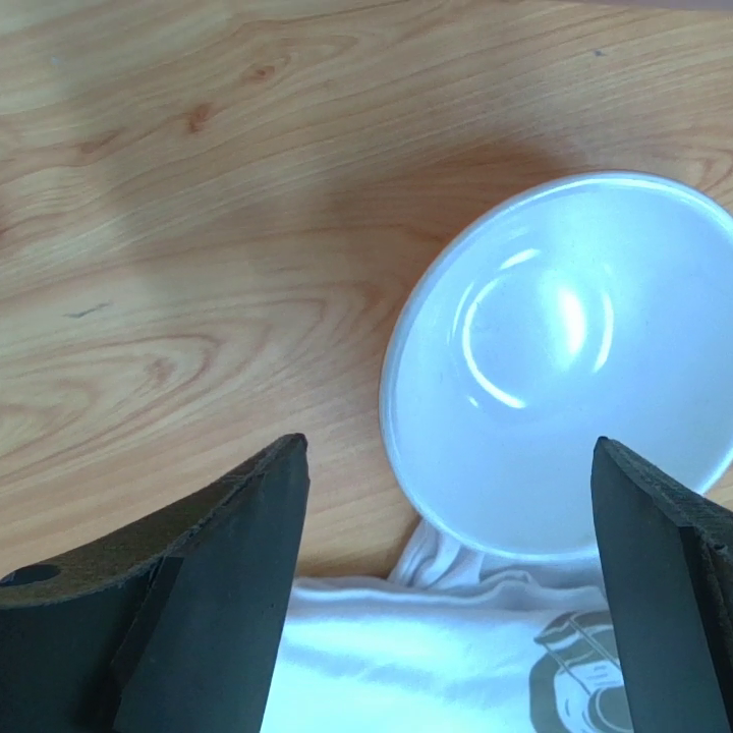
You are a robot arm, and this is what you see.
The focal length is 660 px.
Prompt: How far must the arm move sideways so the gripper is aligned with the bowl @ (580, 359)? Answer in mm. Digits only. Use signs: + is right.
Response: 43

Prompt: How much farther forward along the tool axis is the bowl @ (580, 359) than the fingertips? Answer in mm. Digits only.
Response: 67

